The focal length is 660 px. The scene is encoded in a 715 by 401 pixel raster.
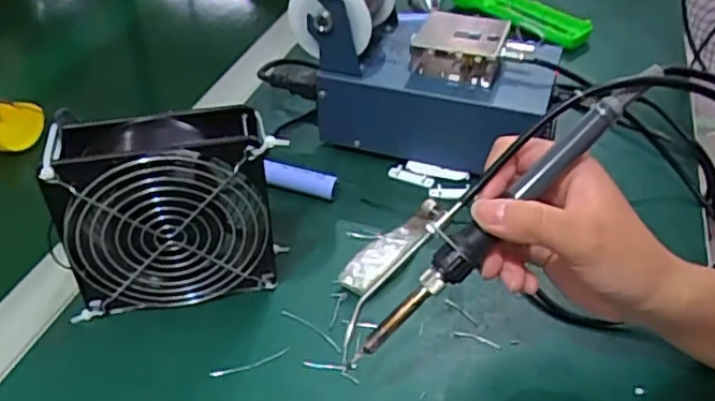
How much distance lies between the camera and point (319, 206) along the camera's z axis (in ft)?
1.651

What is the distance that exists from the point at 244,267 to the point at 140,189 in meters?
0.085

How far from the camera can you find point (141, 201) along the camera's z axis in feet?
1.212

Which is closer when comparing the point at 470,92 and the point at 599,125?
the point at 599,125

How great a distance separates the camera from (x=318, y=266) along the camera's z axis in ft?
1.510

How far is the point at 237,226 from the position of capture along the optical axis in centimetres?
39.7

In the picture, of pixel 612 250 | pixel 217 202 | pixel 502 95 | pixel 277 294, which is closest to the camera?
pixel 612 250

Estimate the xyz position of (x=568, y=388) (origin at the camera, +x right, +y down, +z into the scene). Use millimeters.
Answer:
(123, 110, 384)

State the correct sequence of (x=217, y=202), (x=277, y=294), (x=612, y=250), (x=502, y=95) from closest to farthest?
(x=612, y=250) → (x=217, y=202) → (x=277, y=294) → (x=502, y=95)

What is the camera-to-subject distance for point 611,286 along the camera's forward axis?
322 mm

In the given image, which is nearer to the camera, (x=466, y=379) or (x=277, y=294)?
(x=466, y=379)

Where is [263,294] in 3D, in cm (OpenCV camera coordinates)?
(-6.2, 6.2, 43.5)

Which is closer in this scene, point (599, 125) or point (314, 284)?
point (599, 125)

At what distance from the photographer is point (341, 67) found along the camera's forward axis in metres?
0.512

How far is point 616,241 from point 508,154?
0.067m

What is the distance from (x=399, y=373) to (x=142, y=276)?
0.167 meters

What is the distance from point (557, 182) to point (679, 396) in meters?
0.148

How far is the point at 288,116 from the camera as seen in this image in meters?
0.598

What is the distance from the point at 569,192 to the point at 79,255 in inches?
10.86

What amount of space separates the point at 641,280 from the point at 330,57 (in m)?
0.290

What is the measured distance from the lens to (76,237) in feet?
1.235

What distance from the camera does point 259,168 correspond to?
0.376 meters

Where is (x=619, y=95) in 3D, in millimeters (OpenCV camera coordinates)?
(130, -52, 327)
